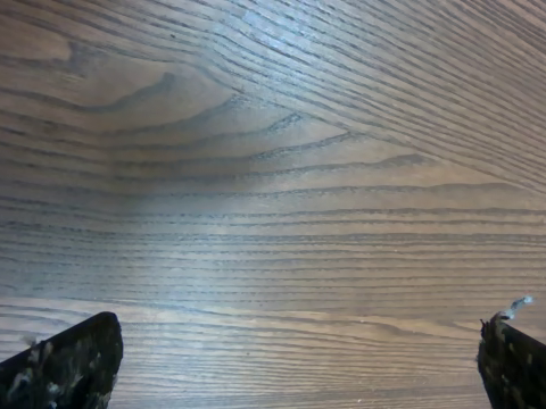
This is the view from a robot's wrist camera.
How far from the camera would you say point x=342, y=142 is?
roughly 198 mm
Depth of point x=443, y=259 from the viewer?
roughly 257 mm
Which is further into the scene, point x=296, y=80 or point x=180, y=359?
point x=180, y=359
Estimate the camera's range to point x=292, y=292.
roughly 231 mm
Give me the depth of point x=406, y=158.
roughly 214 mm
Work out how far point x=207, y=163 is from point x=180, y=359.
roughly 125 mm
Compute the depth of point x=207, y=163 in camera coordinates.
roughly 183 mm
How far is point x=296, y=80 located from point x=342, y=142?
roughly 43 mm
